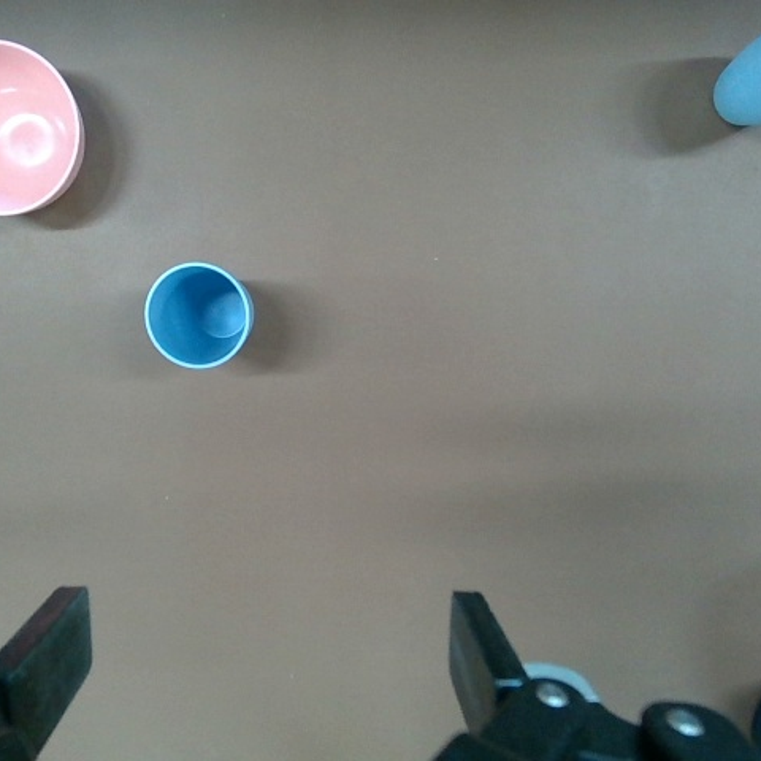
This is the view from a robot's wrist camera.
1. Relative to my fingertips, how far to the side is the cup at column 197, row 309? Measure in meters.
That's 0.093 meters left.
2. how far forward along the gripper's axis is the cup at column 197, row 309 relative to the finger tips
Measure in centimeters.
40.4 centimeters along the approach axis.
